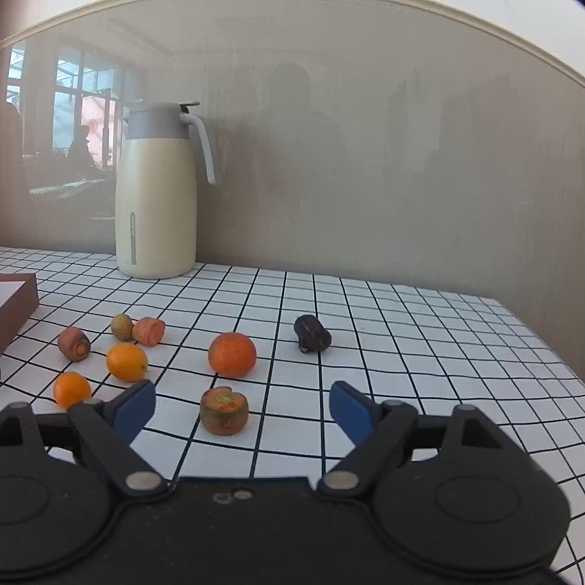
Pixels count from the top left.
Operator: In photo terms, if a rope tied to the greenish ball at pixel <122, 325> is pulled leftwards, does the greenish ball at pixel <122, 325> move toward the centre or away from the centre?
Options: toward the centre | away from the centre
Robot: away from the centre
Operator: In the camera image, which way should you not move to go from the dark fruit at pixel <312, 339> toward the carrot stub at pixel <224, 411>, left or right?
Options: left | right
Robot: right
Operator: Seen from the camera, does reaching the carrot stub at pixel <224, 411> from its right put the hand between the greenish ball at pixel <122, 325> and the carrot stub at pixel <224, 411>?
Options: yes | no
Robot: no
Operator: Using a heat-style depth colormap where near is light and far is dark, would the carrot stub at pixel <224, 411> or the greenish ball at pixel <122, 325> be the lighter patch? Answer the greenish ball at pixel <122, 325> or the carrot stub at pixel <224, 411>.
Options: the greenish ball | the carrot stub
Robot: the carrot stub
